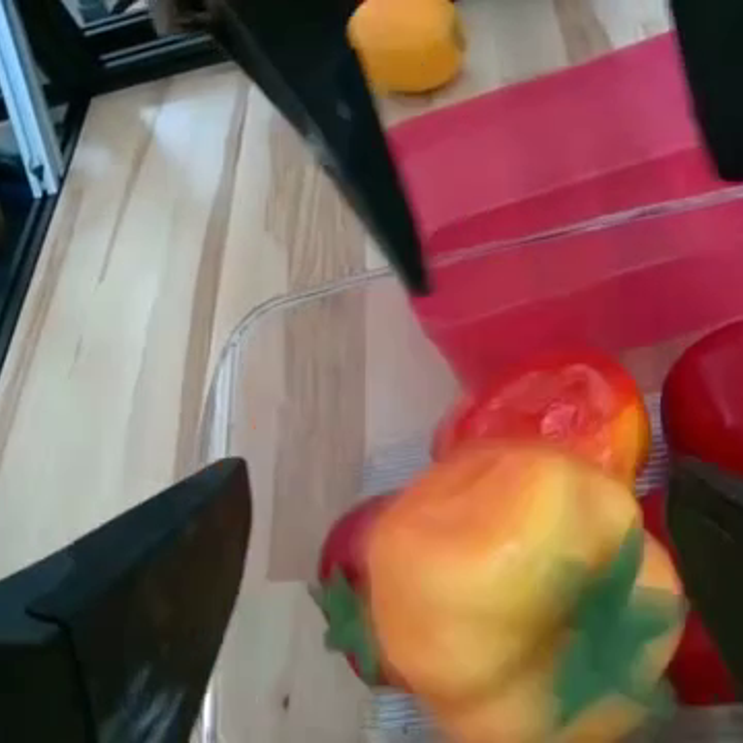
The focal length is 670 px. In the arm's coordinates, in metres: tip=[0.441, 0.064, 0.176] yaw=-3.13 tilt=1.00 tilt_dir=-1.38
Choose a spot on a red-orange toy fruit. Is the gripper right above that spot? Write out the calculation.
Red-orange toy fruit: pixel (502, 568)
Spot straight below the gripper: (500, 586)
Error right in the picture ≈ 0.001 m
Error up in the picture ≈ 0.004 m
Picture right, in the arm's axes = (cos(yaw), sin(yaw)) = (cos(-3.13), sin(-3.13)) = (-1.000, -0.012)
Picture up, in the arm's axes = (-sin(yaw), cos(yaw)) = (0.012, -1.000)
Move = error right · picture right + error up · picture up = 0.001 · (-1.000, -0.012) + 0.004 · (0.012, -1.000) = (-0.001, -0.004) m
Goal = tip + move = (0.441, 0.064) + (-0.001, -0.004) = (0.440, 0.060) m
Distance to move = √((-0.001)² + (-0.004)²) = 0.004 m
Lined up (within 0.02 m)? 0.004 < 0.02, so yes
